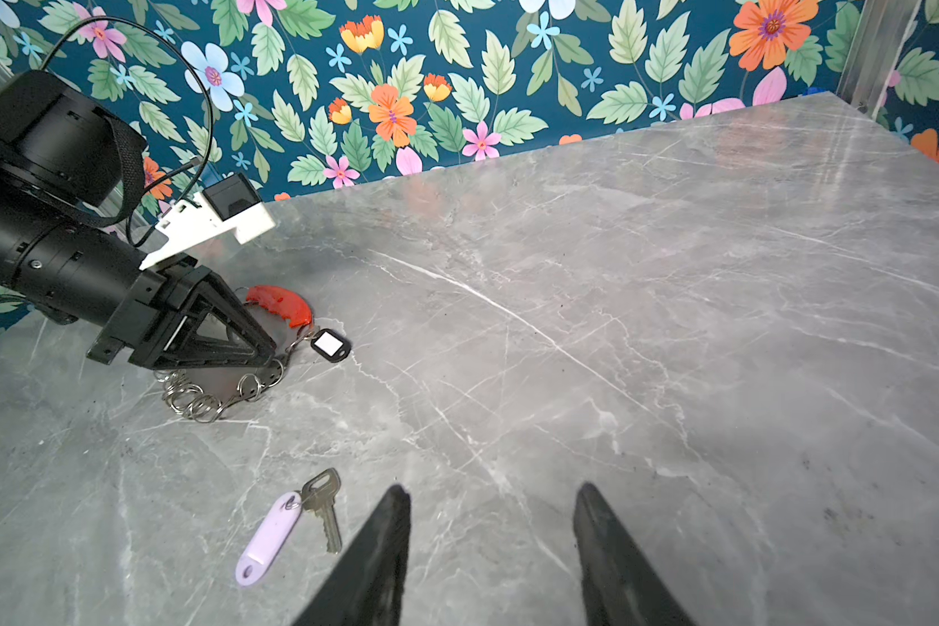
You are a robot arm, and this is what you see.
Is the black-framed tag key at (329, 344) to the right or left of the gripper in the image?
left
which direction in depth does the lilac tag key at (267, 536) travel to get to the black-framed tag key at (329, 344): farther from the camera or closer to it?
farther
In the image, should the black-framed tag key at (329, 344) move up or down to reach the lilac tag key at (267, 536)?
down
which way must the lilac tag key at (267, 536) travel sideways to end up centred in the photo?
right
